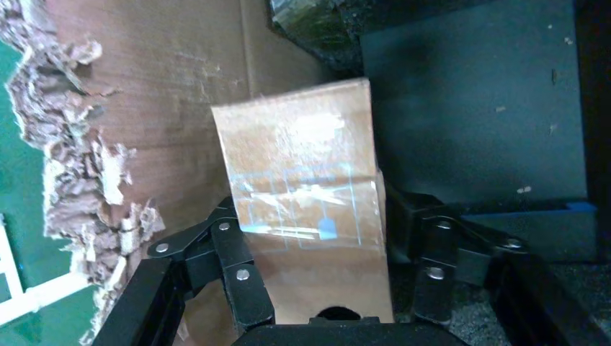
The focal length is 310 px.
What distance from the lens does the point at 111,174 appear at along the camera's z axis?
5.75 inches

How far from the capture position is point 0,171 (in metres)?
0.119

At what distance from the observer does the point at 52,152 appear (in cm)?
12.9

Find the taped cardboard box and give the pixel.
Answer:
(302,174)

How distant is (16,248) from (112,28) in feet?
0.360

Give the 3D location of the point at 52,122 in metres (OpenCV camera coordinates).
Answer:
(-0.106, -0.023, 0.130)

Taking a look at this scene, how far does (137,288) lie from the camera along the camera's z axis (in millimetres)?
90

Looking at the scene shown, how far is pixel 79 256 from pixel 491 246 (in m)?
0.164

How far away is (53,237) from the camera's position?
12.9 centimetres

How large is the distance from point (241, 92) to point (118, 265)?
168 mm

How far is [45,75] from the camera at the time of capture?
0.421ft

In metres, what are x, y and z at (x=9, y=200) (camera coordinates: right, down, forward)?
(-0.115, 0.009, 0.120)

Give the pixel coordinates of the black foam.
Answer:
(475, 108)

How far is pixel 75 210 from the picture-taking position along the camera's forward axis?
0.440 ft

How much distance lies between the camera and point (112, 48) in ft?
0.509
